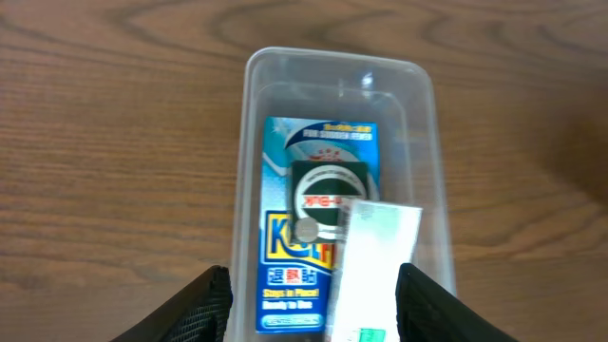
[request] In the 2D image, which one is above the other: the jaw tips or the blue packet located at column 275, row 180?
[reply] the blue packet located at column 275, row 180
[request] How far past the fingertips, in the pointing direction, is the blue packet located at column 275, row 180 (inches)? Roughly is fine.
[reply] 6
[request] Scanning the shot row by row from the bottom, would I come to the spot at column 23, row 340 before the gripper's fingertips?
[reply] yes
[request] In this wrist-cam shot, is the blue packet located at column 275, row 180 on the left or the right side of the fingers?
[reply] left
